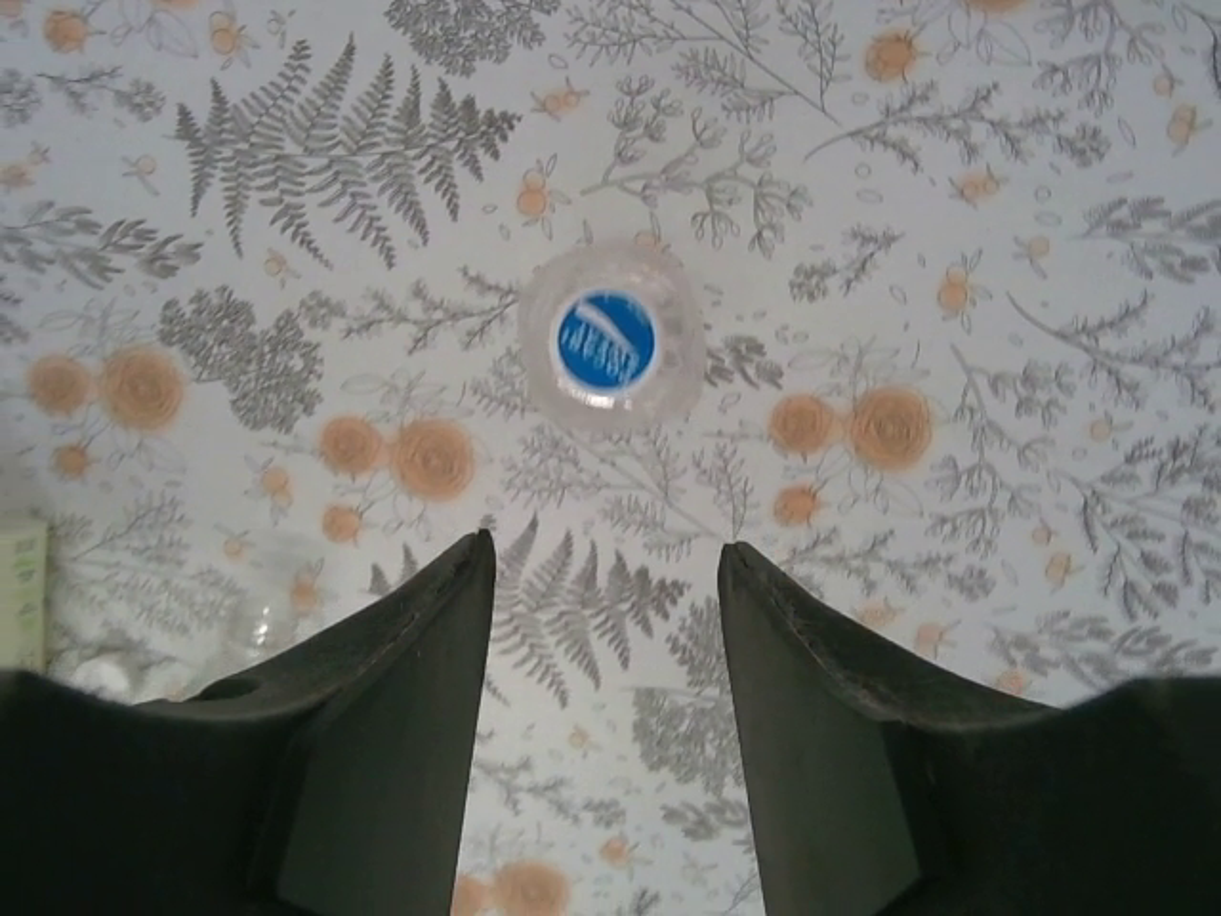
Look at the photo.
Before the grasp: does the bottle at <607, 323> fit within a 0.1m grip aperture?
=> Yes
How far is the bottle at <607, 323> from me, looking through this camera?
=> 0.188m
